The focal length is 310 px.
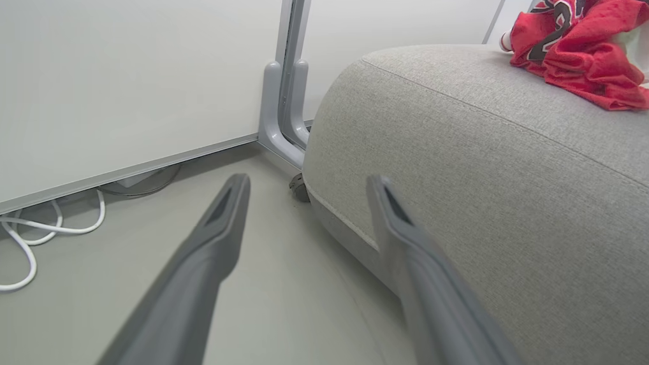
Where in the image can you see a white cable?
(20,240)

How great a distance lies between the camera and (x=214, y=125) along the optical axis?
59.1 cm

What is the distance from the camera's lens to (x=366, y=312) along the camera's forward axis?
48.2 centimetres

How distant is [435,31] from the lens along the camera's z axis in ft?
3.13

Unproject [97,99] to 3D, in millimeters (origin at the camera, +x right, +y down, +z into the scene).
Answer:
(-321, -118, 419)

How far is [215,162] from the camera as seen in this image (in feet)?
2.27

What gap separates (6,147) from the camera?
1.217 ft

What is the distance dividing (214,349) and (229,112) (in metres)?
0.41

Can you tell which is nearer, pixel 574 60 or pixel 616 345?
pixel 616 345

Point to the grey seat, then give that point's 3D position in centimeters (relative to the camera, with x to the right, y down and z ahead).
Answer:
(516,164), at (17.4, -1.6, 28.0)

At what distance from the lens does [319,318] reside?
0.46 m

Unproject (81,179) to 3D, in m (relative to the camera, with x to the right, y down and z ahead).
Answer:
(-0.376, -0.003, 0.465)

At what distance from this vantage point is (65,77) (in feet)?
1.24

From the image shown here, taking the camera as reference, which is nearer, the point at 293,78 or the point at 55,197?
the point at 55,197

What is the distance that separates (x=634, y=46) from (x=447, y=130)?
0.26 meters

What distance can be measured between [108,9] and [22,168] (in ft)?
0.80

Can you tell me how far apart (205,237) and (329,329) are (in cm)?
42.1

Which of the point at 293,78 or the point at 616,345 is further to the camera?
the point at 293,78

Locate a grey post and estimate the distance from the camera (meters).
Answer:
(287,69), 0.658 meters

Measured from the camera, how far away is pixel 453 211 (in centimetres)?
32.5
